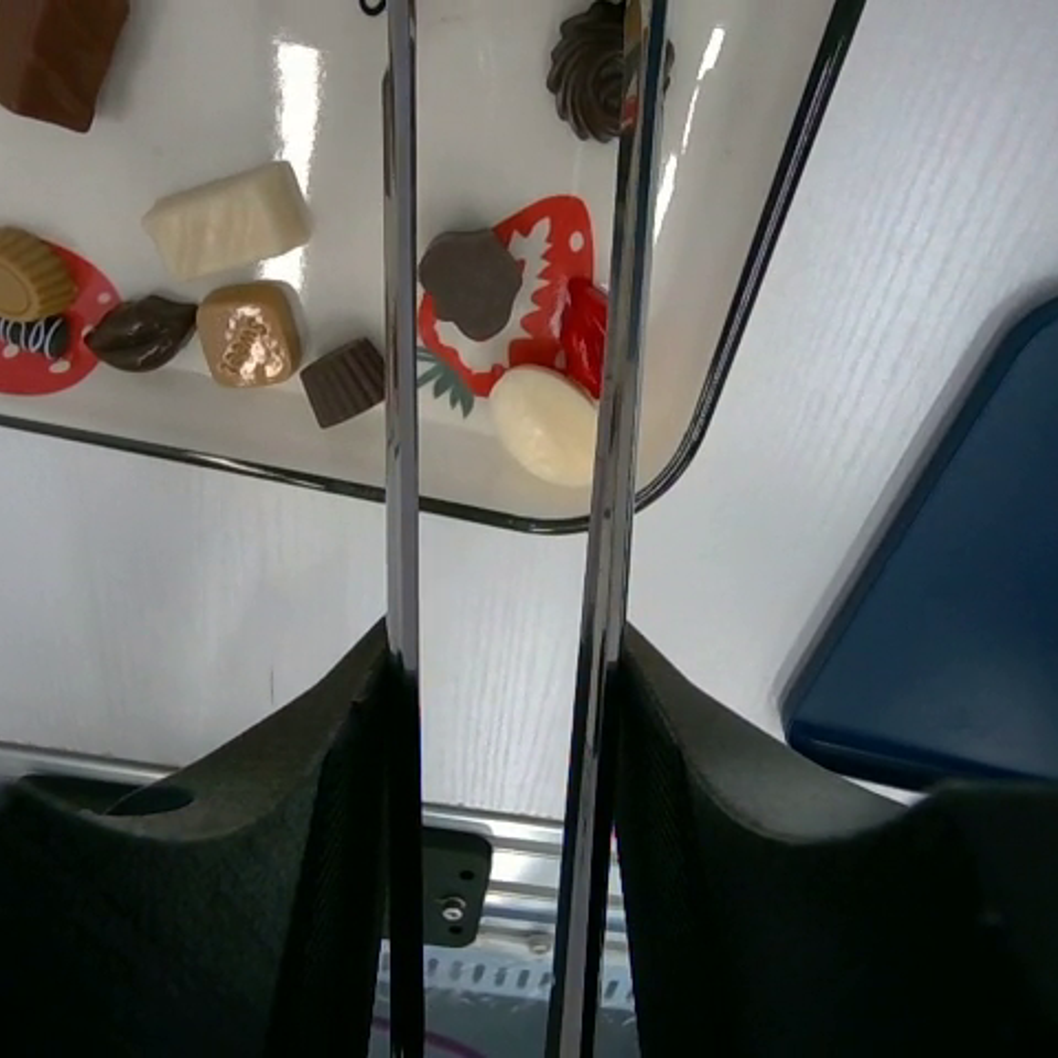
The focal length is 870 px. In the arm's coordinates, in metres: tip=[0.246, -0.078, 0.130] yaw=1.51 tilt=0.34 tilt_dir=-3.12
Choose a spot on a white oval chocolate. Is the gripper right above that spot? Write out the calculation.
White oval chocolate: pixel (549, 424)
Going straight down, the gripper lands at: (517, 411)
Error right in the image ≈ 0.009 m
Error up in the image ≈ -0.003 m
Image right, in the arm's axes = (cos(yaw), sin(yaw)) = (cos(1.51), sin(1.51)) = (0.061, 0.998)
Image up, in the arm's axes = (-sin(yaw), cos(yaw)) = (-0.998, 0.061)
Move = error right × image right + error up × image up = 0.009 × (0.061, 0.998) + (-0.003) × (-0.998, 0.061) = (0.004, 0.009) m
New position = tip + move = (0.246, -0.078) + (0.004, 0.009) = (0.250, -0.069) m
Length of the move = √(0.004² + 0.009²) = 0.010 m
Lined up (within 0.02 m)? 0.010 < 0.02, so yes
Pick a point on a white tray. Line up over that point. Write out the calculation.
White tray: pixel (702, 221)
Going straight down, the gripper lands at: (517, 411)
Error right in the image ≈ 0.047 m
Error up in the image ≈ 0.048 m
Image right, in the arm's axes = (cos(yaw), sin(yaw)) = (cos(1.51), sin(1.51)) = (0.061, 0.998)
Image up, in the arm's axes = (-sin(yaw), cos(yaw)) = (-0.998, 0.061)
Move = error right × image right + error up × image up = 0.047 × (0.061, 0.998) + 0.048 × (-0.998, 0.061) = (-0.045, 0.050) m
New position = tip + move = (0.246, -0.078) + (-0.045, 0.050) = (0.201, -0.028) m
Length of the move = √((-0.045)² + 0.050²) = 0.067 m
Lined up before moving (within 0.02 m)? 0.067 ≥ 0.02, so no
